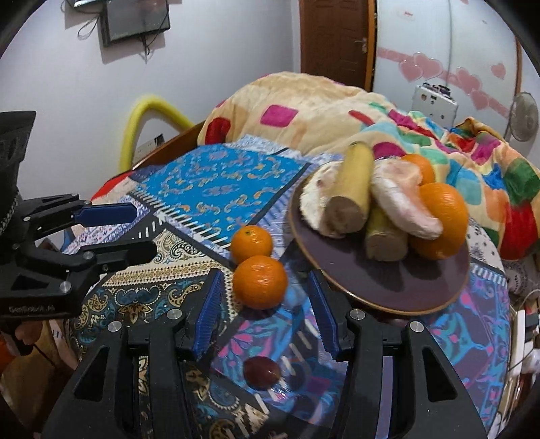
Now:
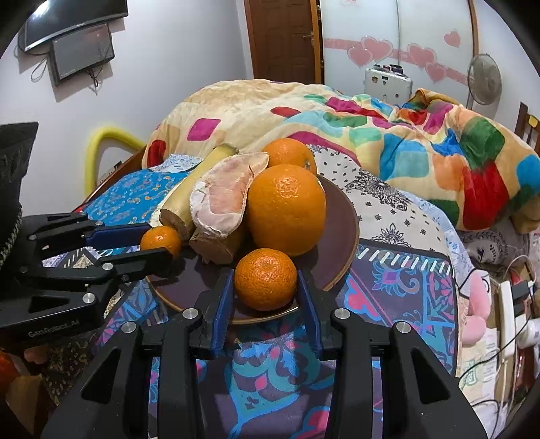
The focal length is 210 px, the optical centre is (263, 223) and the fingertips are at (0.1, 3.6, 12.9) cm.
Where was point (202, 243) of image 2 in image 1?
[388, 240]
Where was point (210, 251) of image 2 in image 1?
[387, 248]
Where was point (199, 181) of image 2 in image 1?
[381, 178]
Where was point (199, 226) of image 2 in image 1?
[408, 224]
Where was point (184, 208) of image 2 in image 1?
[362, 201]
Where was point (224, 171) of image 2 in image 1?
[397, 174]
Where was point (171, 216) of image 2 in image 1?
[349, 206]
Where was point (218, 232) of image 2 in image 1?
[434, 233]
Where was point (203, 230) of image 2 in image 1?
[415, 229]
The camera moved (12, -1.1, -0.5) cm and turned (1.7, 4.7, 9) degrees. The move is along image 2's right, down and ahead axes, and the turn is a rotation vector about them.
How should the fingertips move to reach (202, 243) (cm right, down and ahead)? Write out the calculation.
In image 1: (388, 240)
Lens distortion: too large to triangulate
Depth by eye ≈ 13.9 cm
Right of the camera ≈ -4.2 cm
Down from the camera ≈ 1.4 cm
From the fingertips = (right, down, depth) - fingertips = (-4.2, 1.4, 13.9) - (0.1, 3.6, 12.9) = (-4.3, -2.2, 1.0) cm
Between the fingers? no
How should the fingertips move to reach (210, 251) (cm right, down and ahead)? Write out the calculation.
In image 1: (387, 248)
Lens distortion: too large to triangulate
Depth by eye ≈ 14.5 cm
Right of the camera ≈ -3.8 cm
Down from the camera ≈ 2.0 cm
From the fingertips = (right, down, depth) - fingertips = (-3.8, 2.0, 14.5) - (0.1, 3.6, 12.9) = (-3.9, -1.6, 1.6) cm
Between the fingers? no
